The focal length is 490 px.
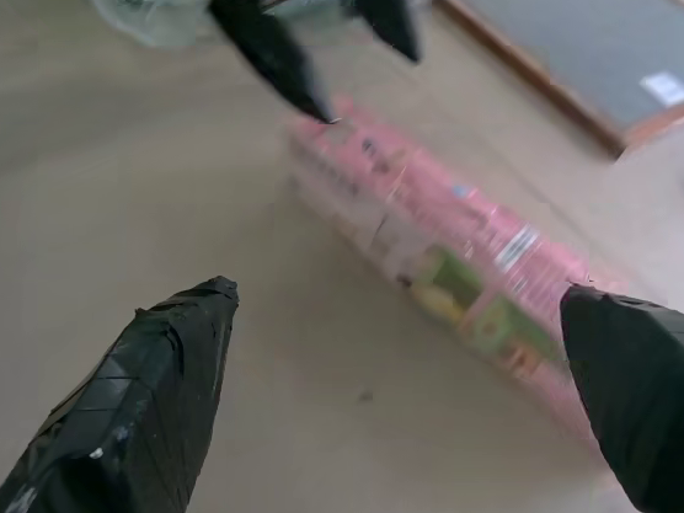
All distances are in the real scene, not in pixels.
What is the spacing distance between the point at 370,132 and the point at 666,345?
9.26 inches

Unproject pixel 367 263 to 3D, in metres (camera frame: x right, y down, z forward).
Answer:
(0.015, 0.005, 0.289)

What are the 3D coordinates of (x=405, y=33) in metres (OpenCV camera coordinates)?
(0.033, -0.115, 0.250)

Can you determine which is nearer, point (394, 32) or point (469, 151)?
point (394, 32)

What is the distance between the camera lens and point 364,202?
0.260m

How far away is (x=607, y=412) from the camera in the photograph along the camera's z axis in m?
0.082

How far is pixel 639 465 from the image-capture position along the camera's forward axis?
73mm

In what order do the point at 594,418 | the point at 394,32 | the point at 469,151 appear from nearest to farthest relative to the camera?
1. the point at 594,418
2. the point at 394,32
3. the point at 469,151

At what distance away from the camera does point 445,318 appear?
0.861ft

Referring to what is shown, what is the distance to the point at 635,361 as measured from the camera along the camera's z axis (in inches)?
2.92

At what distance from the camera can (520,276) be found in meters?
0.237

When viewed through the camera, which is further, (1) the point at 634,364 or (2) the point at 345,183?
(2) the point at 345,183

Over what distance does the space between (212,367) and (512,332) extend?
18.7 cm

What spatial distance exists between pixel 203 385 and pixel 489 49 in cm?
44.7

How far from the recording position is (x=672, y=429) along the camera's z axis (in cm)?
6.6

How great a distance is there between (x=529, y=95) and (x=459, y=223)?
0.226m

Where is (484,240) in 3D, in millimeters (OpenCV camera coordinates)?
(73, -8, 247)

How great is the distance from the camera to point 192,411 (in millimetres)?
77

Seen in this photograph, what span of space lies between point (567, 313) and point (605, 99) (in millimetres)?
378

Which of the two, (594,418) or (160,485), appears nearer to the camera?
(160,485)

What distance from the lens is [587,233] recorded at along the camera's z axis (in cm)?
33.3

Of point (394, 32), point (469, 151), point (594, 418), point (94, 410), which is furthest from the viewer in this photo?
point (469, 151)

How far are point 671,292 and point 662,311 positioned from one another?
0.287 m
